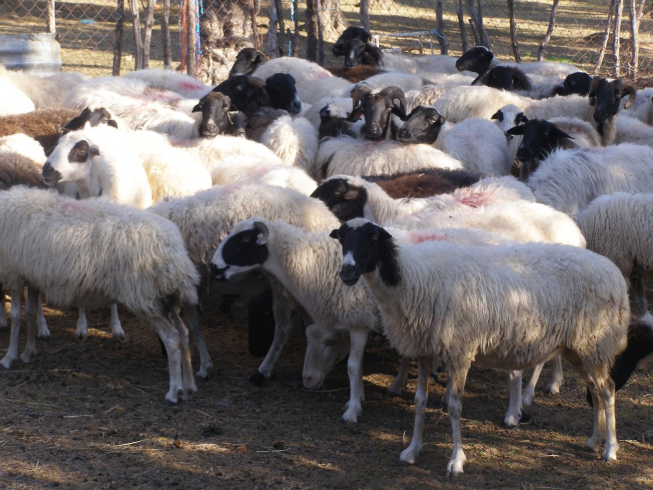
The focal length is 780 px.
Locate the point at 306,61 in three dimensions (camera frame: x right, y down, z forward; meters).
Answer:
(-0.29, -2.58, 10.91)

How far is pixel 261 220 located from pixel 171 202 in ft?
3.14

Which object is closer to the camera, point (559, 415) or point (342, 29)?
point (559, 415)

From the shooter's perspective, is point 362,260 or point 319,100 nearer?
point 362,260

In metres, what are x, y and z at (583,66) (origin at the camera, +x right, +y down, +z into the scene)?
(4.50, -3.13, 13.64)

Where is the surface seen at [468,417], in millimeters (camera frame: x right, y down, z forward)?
(887, 1080, 4863)

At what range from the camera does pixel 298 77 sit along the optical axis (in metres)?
10.4

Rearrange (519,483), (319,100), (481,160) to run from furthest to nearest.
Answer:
(319,100) → (481,160) → (519,483)

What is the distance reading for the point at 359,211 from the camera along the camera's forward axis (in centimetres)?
604

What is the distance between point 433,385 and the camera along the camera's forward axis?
5.45 m

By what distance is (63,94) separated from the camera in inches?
364

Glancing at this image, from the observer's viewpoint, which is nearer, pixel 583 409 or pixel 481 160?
pixel 583 409

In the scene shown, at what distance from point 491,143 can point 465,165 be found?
41 cm

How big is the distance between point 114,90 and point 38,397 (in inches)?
196

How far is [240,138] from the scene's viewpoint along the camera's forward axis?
24.2ft

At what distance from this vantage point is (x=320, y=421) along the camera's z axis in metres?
4.72

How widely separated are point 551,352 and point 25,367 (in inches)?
132

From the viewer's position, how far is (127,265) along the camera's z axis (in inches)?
187

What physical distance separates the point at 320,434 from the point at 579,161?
3.82m

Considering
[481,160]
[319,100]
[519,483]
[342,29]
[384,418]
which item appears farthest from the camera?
[342,29]

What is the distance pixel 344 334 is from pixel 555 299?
59.0 inches

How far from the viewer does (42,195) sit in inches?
206

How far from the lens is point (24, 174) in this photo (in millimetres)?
6383
